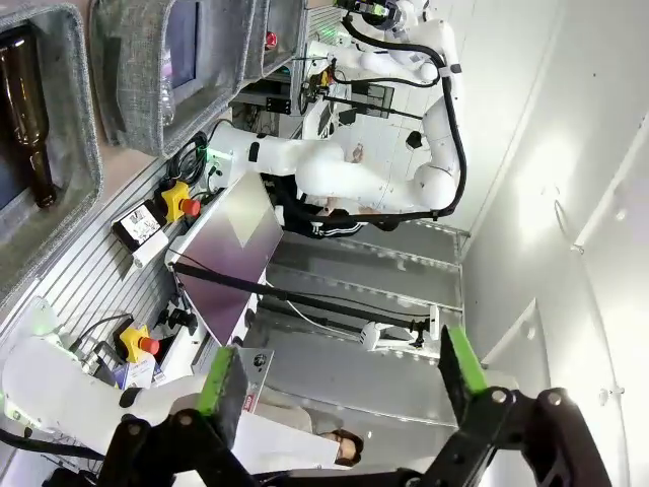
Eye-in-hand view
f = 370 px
farther from lens, the surface at <629, 289> or the surface at <541, 181>	The surface at <541, 181>.
farther one between the surface at <401, 308> and the surface at <503, 63>	The surface at <401, 308>.
closer to camera (the surface at <68, 168> vs the surface at <548, 141>)	The surface at <68, 168>.
the surface at <520, 120> depth estimate	2.9m.
measured distance the surface at <68, 168> to the surface at <520, 120>	3.5m.
